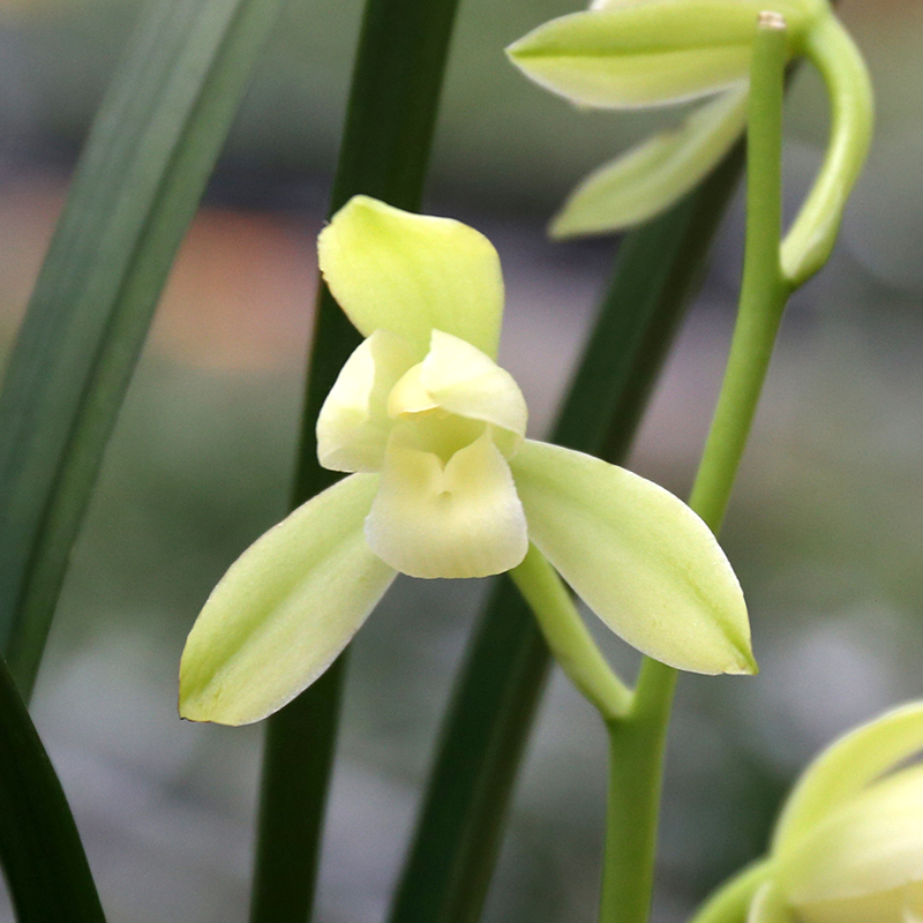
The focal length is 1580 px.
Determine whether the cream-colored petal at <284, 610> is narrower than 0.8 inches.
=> Yes
